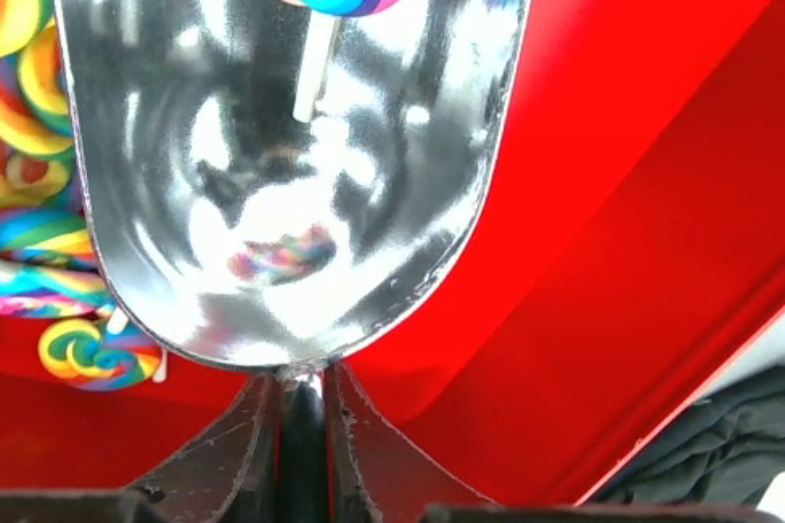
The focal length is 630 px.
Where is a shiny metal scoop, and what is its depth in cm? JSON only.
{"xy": [267, 240], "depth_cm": 10.3}
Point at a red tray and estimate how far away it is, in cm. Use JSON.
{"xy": [661, 213], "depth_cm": 16.2}
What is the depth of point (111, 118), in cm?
9.5
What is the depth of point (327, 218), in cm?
10.4
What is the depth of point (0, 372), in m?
0.165
